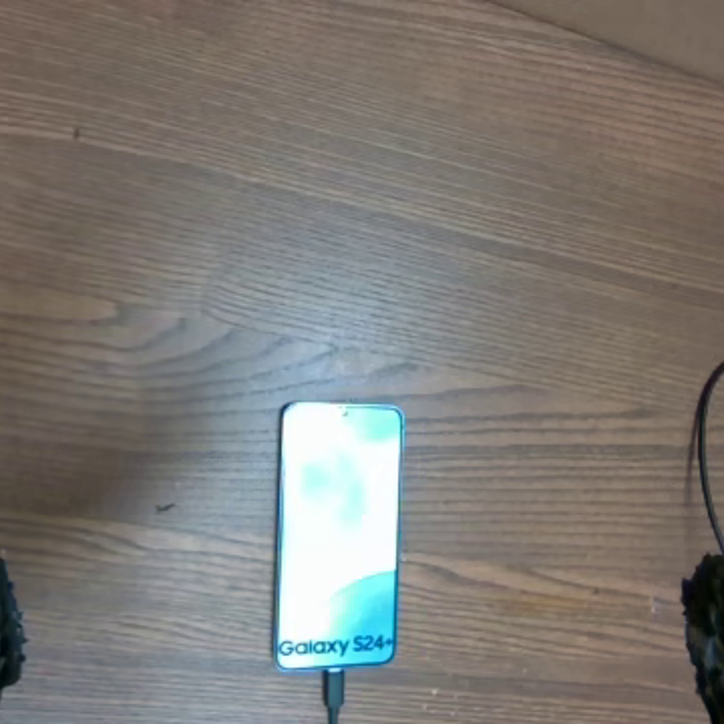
In this image, how far are the gripper's fingertips from the phone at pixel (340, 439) in mm? Tell me briefly.

The fingertips are 297 mm from the phone.

